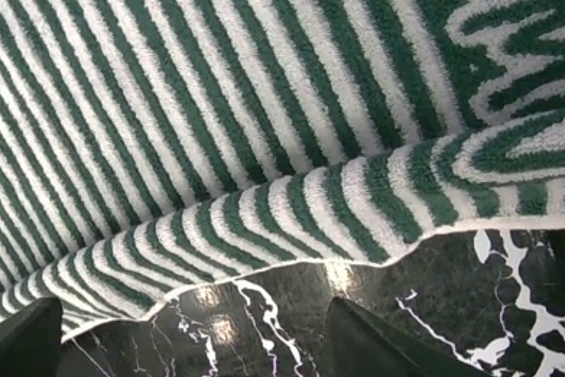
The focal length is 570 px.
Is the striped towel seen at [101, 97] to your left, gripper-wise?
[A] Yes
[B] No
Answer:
A
